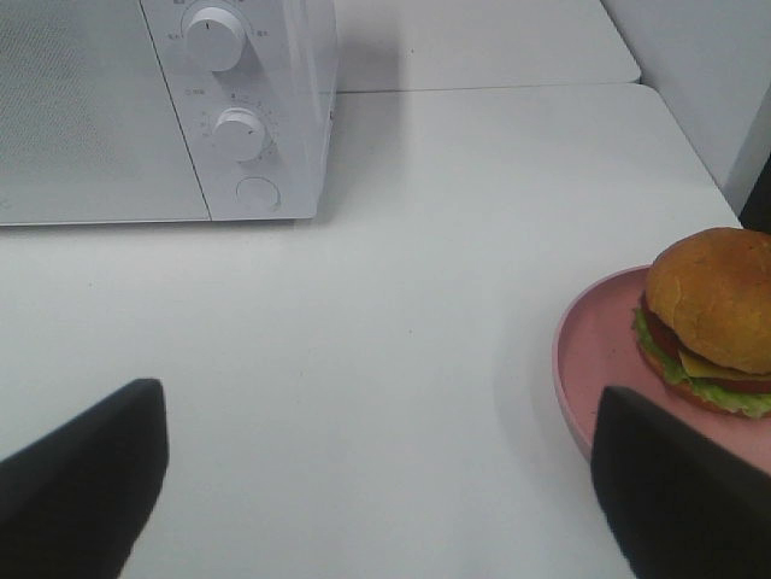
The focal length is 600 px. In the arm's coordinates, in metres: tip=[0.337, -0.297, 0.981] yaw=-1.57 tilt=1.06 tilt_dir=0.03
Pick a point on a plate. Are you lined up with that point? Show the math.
Plate: at (596, 350)
Spot straight below the gripper: below the image
Error right in the image: about 0.146 m
Error up in the image: about 0.174 m
Image right, in the arm's axes = (cos(yaw), sin(yaw)) = (cos(-1.57), sin(-1.57)) = (0.001, -1.000)
Image up, in the arm's axes = (-sin(yaw), cos(yaw)) = (1.000, 0.001)
Move = error right * image right + error up * image up = 0.146 * (0.001, -1.000) + 0.174 * (1.000, 0.001) = (0.174, -0.146) m
New position = tip + move = (0.337, -0.297) + (0.174, -0.146) = (0.511, -0.443) m
Length of the move = sqrt(0.174^2 + (-0.146)^2) = 0.227 m
Lined up (within 0.02 m)? 0.227 >= 0.02, so no
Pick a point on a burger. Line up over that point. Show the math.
Burger: at (711, 296)
Spot straight below the gripper: below the image
Error right in the image: about 0.186 m
Error up in the image: about 0.157 m
Image right, in the arm's axes = (cos(yaw), sin(yaw)) = (cos(-1.57), sin(-1.57)) = (0.001, -1.000)
Image up, in the arm's axes = (-sin(yaw), cos(yaw)) = (1.000, 0.001)
Move = error right * image right + error up * image up = 0.186 * (0.001, -1.000) + 0.157 * (1.000, 0.001) = (0.157, -0.186) m
New position = tip + move = (0.337, -0.297) + (0.157, -0.186) = (0.494, -0.483) m
Length of the move = sqrt(0.157^2 + (-0.186)^2) = 0.243 m
Lined up to begin with (within 0.02 m)? 0.243 >= 0.02, so no
